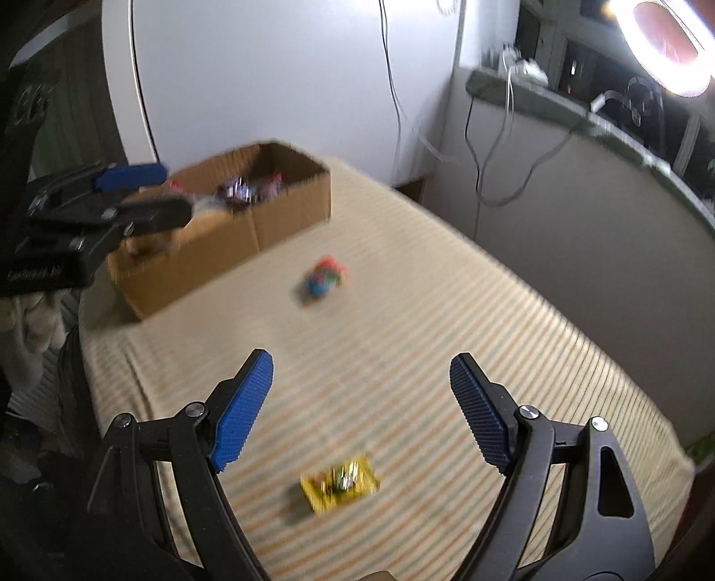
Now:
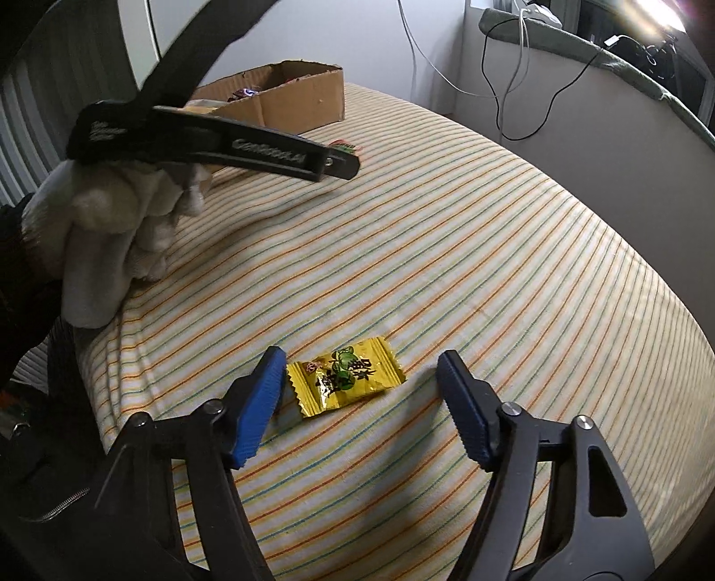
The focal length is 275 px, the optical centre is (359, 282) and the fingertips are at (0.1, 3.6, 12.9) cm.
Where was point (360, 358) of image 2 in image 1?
[349, 471]
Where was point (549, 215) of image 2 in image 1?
[510, 330]
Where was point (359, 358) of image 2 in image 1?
[349, 472]
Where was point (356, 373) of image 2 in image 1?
[347, 481]
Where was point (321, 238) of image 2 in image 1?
[315, 375]
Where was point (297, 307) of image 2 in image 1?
[302, 434]
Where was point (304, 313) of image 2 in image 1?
[308, 438]
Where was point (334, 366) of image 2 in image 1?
[332, 479]
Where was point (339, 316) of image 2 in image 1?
[334, 440]
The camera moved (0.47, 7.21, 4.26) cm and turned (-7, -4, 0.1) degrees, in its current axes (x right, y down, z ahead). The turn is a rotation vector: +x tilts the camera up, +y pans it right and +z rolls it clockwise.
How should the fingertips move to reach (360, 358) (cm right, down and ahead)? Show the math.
Match in image 1: (349, 471)
Lens distortion: too large to triangulate
Depth: about 11.9 cm
Right of the camera = (x - centre x) * depth / focal length = (360 - 359) * 11.9 / 275 = 0.0 cm
Down from the camera = (y - centre y) * depth / focal length = (358 - 282) * 11.9 / 275 = 3.3 cm
Offset = (right, down, depth) - fingertips = (0.0, 3.3, 11.9) - (0.1, 3.6, 12.9) = (-0.1, -0.3, -1.0) cm
Would the fingertips close on that exact spot? yes
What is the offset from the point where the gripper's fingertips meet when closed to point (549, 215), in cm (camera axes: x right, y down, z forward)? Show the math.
Match in image 1: (510, 330)
Lens distortion: too large to triangulate
Depth: about 17.9 cm
Right of the camera: about 15.4 cm
Down from the camera: about -5.4 cm
Offset = (right, down, depth) - fingertips = (15.4, -5.4, 17.9) - (0.1, 3.6, 12.9) = (15.3, -9.0, 5.0) cm
Would the fingertips close on that exact spot? no
